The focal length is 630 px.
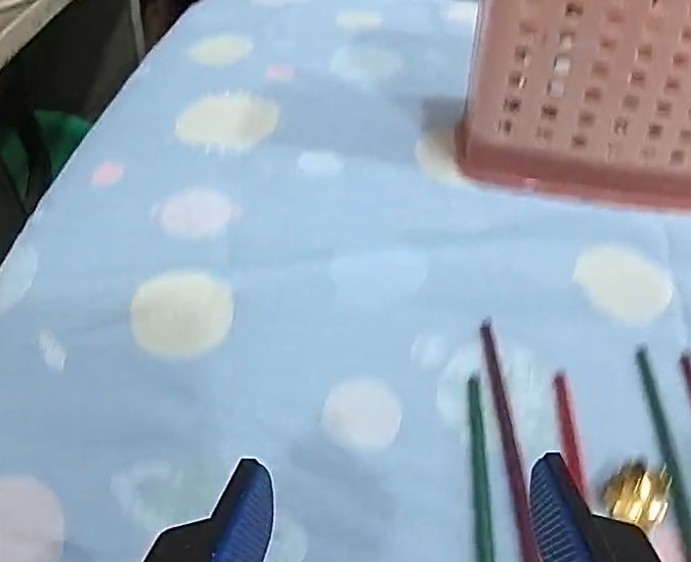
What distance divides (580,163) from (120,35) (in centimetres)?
50.5

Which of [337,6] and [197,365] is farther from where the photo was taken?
[337,6]

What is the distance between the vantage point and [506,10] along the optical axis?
257 millimetres

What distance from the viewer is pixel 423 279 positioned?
0.915ft

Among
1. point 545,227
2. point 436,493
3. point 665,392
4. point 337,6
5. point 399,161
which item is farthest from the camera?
point 337,6

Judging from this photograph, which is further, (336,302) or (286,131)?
(286,131)

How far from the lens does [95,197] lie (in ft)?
1.030

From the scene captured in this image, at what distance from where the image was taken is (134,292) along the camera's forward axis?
0.891 ft

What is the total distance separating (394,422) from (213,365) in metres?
0.075

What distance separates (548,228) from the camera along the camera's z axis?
302 millimetres

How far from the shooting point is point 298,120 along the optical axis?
1.185ft

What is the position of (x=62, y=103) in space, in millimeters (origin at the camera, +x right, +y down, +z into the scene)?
(-326, -203, 652)

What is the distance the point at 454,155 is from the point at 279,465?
7.90 inches

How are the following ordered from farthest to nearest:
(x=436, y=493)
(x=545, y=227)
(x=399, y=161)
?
(x=399, y=161)
(x=545, y=227)
(x=436, y=493)

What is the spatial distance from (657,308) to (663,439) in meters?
0.071

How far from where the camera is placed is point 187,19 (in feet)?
1.524

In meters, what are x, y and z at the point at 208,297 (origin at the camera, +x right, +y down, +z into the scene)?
(-0.060, 0.007, 0.270)

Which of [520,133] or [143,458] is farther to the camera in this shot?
[520,133]

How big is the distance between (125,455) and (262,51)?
0.301 m

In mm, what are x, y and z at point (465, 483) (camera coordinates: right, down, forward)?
(43, 73, 216)

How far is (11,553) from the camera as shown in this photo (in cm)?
19.1

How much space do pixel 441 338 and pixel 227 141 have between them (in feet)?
0.563

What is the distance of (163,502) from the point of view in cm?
20.9
